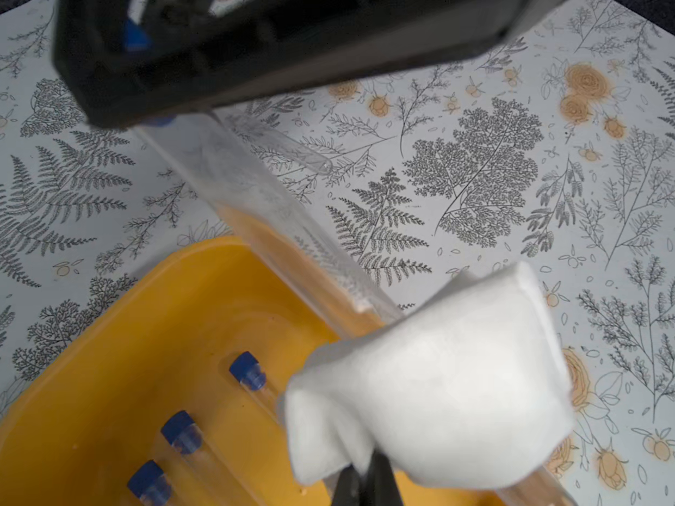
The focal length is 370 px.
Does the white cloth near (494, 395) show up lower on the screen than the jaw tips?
No.
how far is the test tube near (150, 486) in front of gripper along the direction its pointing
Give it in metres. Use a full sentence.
Projected onto the approach axis, the distance from the fingertips to the test tube near (150, 486) comes to 0.060 m.
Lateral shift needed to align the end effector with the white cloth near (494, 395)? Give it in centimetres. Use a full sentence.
For the fingers to line up with the white cloth near (494, 395), the hand should shift 2.8 cm right.
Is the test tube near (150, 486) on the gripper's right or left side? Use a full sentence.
In this image, the test tube near (150, 486) sits on the gripper's left.
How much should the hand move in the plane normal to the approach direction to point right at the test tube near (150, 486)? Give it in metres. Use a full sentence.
In the tool frame, pointing the fingers straight at the test tube near (150, 486) calls for a shift of 0.110 m left and 0.097 m down.
